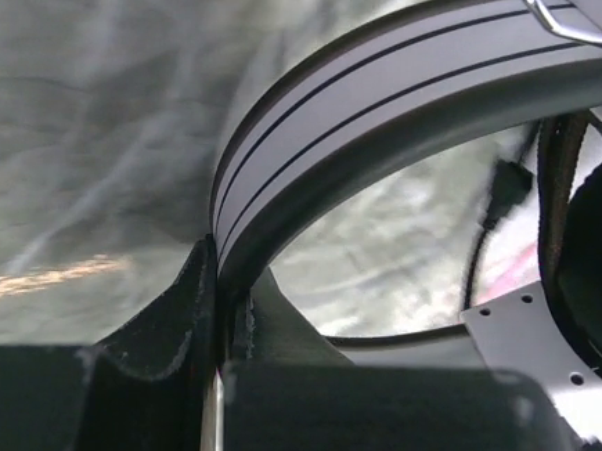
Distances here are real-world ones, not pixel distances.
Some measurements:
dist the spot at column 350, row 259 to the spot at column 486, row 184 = 6 centimetres.
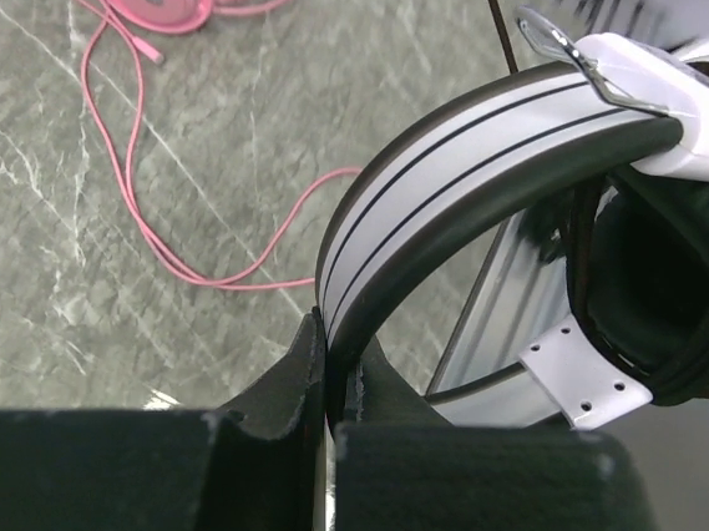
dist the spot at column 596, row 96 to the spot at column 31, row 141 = 46 centimetres.
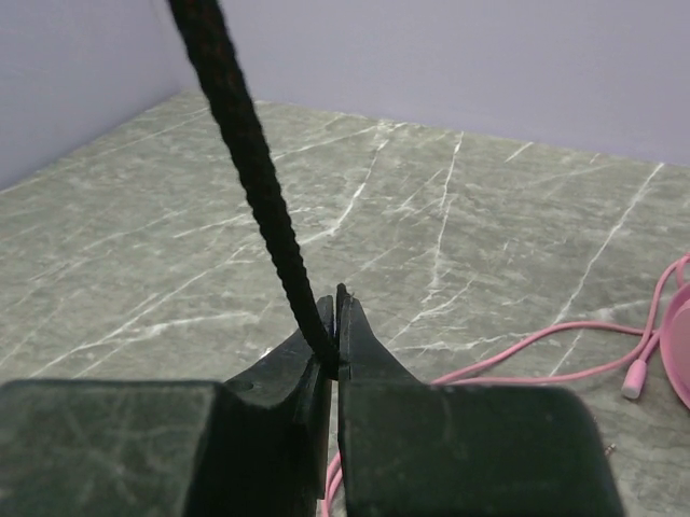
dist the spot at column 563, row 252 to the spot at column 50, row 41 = 73 centimetres.
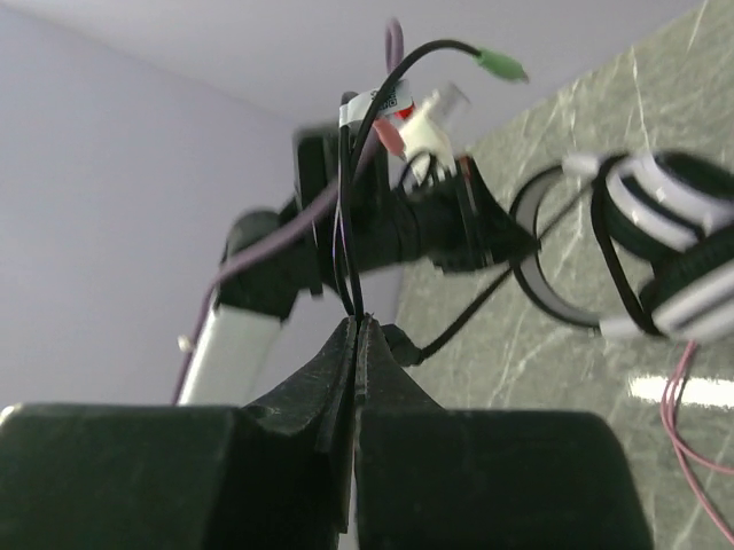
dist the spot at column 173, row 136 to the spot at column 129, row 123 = 8 centimetres.
